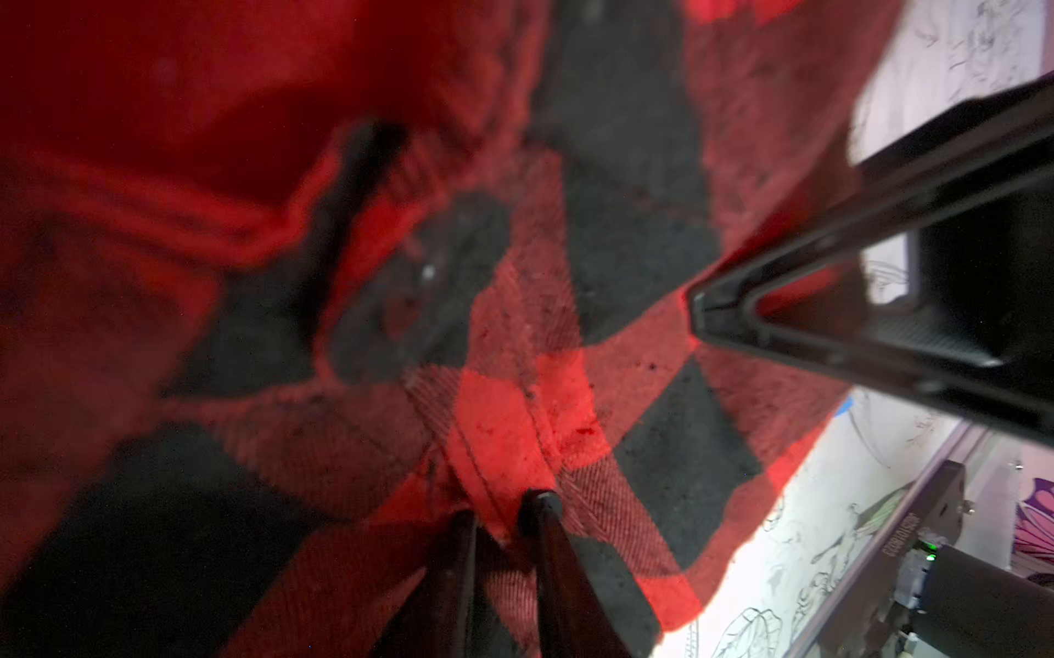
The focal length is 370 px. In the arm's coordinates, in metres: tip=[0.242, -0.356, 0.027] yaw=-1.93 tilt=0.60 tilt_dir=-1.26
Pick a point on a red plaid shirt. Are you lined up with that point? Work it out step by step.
Red plaid shirt: pixel (513, 410)
Spot straight below the gripper: (504, 519)
Error right in the image: about 0.002 m
Error up in the image: about 0.028 m
Image right, in the arm's axes = (cos(yaw), sin(yaw)) = (cos(-1.93), sin(-1.93)) = (-0.352, -0.936)
Image up, in the arm's axes = (-sin(yaw), cos(yaw)) = (0.936, -0.352)
Move = error right * image right + error up * image up = 0.002 * (-0.352, -0.936) + 0.028 * (0.936, -0.352) = (0.026, -0.012) m
Target = tip + move = (0.242, -0.356) + (0.026, -0.012) = (0.268, -0.368) m
Distance to move = sqrt(0.026^2 + (-0.012)^2) = 0.029 m
Lined up (within 0.02 m)? 0.029 >= 0.02, so no
